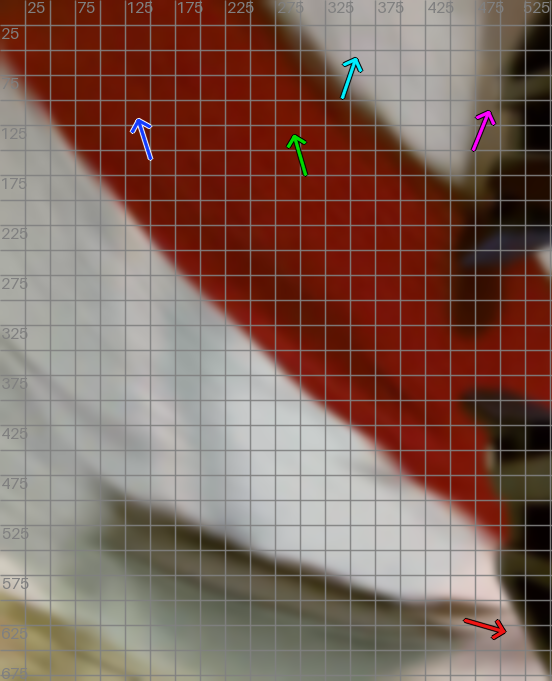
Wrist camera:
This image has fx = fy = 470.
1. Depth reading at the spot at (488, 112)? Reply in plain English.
Estimated at 12.8 cm.
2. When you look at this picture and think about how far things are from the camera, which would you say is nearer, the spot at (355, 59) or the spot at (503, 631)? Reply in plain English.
The spot at (355, 59) is nearer.
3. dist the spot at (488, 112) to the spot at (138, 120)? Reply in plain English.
Straight line: 12.1 cm.
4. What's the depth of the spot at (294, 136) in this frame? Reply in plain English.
14.9 cm from the camera.
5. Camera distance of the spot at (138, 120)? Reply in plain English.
About 15.7 cm from the camera.
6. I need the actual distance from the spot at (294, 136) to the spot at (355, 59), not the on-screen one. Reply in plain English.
~3.3 cm
